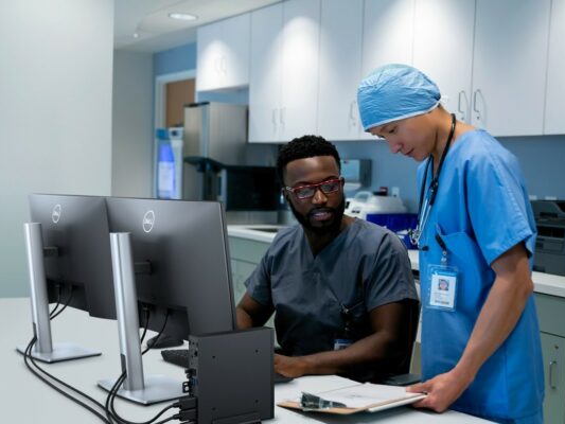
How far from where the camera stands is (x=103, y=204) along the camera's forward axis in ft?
5.91

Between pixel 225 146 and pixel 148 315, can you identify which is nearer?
pixel 148 315

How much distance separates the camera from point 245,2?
15.8 feet

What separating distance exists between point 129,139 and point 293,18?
3206mm

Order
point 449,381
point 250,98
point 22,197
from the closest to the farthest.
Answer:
point 449,381
point 22,197
point 250,98

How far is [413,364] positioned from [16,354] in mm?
1835

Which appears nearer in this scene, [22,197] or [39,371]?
[39,371]

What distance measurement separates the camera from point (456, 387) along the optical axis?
1.47 meters

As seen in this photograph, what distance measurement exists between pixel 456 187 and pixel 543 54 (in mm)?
1768

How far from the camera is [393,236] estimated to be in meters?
1.99

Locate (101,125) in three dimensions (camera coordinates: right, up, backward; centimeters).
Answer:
(-92, 44, -349)

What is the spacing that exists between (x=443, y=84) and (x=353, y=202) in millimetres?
900

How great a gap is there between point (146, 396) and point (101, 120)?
2.22m

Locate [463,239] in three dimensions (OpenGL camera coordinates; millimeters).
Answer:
(416, -62, -1576)

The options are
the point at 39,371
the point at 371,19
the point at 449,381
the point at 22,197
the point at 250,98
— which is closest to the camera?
the point at 449,381

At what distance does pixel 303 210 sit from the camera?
6.48ft

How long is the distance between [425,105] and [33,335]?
1341mm

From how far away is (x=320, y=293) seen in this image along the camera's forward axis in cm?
196

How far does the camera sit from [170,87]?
7344 mm

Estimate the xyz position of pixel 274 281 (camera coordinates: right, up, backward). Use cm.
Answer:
(-3, -21, -208)

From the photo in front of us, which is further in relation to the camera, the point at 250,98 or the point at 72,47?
the point at 250,98

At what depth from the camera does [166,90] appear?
290 inches

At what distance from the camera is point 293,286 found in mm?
2012
